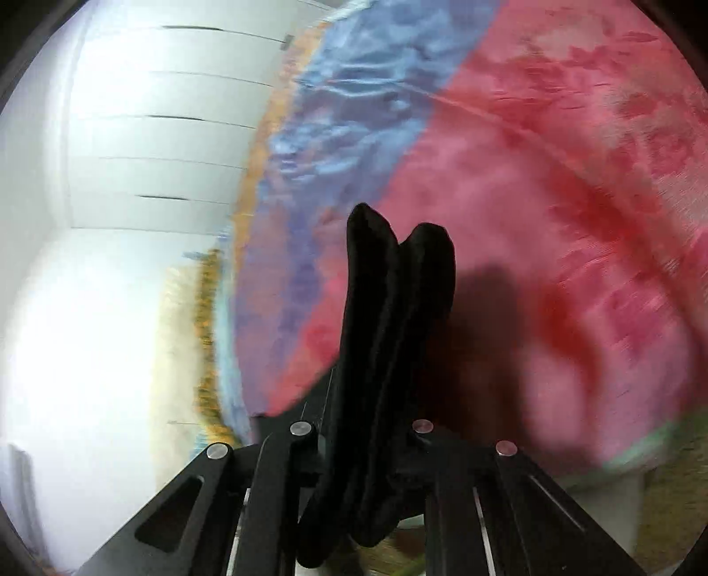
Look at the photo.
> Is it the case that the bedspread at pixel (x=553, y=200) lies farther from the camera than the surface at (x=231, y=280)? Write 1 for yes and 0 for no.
0
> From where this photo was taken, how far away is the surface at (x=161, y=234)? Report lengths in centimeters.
roughly 209.5 cm
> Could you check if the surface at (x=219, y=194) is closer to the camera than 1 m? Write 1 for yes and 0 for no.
0
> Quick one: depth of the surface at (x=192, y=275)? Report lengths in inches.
roughly 70.1 in
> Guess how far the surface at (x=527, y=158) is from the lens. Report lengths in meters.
roughly 0.107 m
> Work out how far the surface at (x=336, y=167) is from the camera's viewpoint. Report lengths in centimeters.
roughly 33.0 cm
